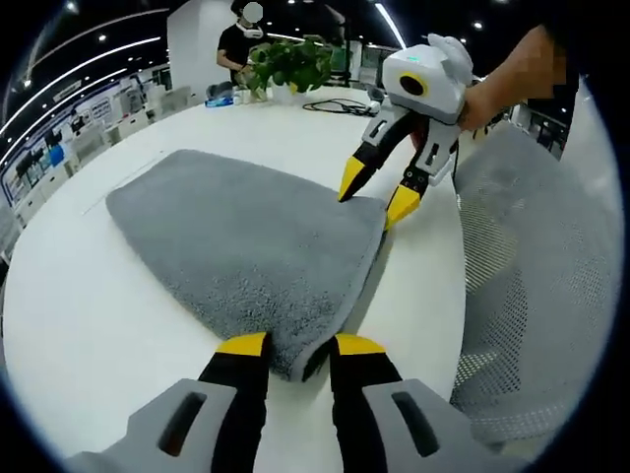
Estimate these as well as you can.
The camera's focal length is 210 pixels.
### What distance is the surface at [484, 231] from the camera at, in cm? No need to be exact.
19 cm

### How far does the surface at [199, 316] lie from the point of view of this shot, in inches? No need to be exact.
5 in

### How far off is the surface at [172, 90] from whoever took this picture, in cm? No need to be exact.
166 cm

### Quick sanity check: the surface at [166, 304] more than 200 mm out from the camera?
no

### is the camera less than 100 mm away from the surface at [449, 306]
no

